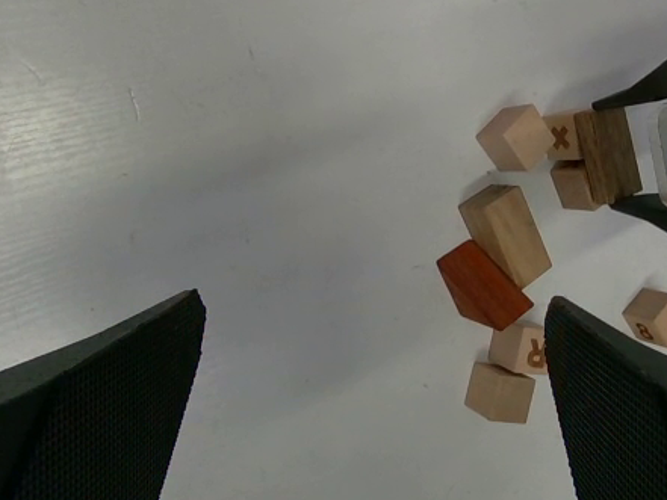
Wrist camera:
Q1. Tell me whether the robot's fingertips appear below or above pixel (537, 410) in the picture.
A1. above

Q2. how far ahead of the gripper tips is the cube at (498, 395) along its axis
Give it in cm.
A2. 7.8 centimetres

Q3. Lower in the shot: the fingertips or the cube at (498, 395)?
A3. the cube at (498, 395)

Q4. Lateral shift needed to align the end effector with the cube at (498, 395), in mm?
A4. right 70 millimetres

